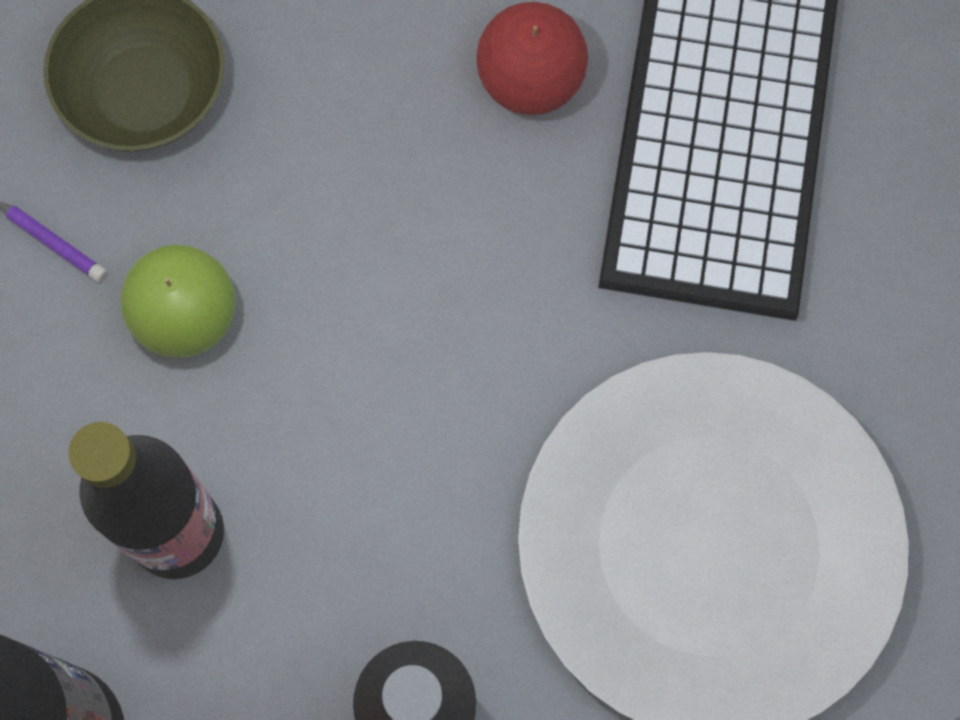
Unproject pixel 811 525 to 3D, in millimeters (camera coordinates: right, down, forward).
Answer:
(208, 104, 1034)

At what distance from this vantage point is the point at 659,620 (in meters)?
1.017

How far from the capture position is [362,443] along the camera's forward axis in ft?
3.441

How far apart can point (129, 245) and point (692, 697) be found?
1.516 ft

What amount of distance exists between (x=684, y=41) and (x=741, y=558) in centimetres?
34.8

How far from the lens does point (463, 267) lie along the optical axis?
1.082m

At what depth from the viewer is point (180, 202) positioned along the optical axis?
3.581ft

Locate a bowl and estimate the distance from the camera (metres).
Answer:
(133,71), 1.112 metres

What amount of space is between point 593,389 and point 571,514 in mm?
80

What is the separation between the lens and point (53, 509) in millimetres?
1035

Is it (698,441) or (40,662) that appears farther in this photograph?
(698,441)

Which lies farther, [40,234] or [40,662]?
[40,234]

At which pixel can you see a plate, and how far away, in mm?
(713, 542), 1031 mm

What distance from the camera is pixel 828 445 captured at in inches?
40.87

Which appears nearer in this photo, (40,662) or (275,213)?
(40,662)

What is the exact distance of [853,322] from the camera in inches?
42.32

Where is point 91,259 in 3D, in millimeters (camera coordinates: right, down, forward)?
(-253, -65, 1073)

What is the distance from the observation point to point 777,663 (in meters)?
1.006

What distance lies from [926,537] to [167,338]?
489 millimetres
